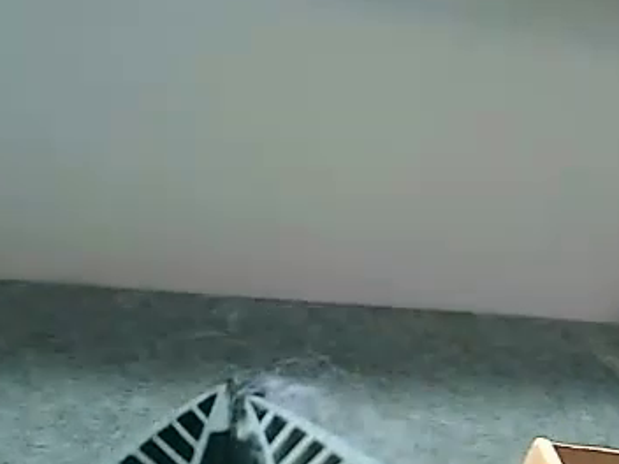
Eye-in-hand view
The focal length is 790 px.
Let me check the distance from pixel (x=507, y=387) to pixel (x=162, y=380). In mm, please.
219
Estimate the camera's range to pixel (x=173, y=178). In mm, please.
485
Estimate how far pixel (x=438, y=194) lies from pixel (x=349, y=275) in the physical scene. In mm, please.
81
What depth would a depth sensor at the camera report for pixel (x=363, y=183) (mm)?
519
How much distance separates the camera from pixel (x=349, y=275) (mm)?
547
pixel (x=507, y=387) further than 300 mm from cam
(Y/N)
Y
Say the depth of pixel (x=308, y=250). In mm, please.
531
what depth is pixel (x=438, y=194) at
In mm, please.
537
